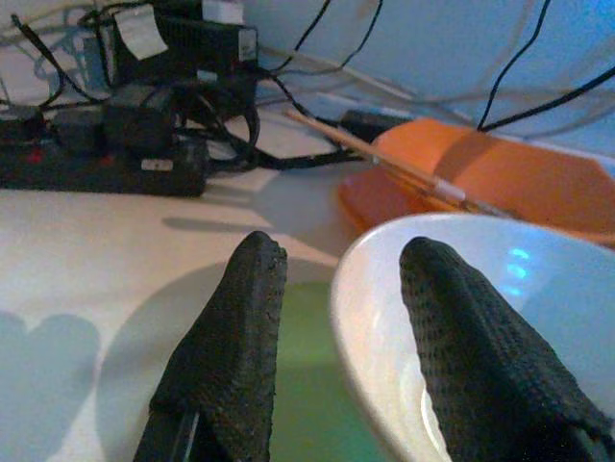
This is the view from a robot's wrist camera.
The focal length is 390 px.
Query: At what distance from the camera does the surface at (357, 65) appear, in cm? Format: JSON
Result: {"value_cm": 50.2}
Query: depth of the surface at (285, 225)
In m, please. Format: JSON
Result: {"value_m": 0.317}
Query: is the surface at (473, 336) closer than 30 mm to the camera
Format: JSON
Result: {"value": false}
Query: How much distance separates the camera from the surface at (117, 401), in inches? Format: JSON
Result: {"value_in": 7.1}
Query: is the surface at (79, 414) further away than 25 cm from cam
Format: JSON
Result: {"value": false}
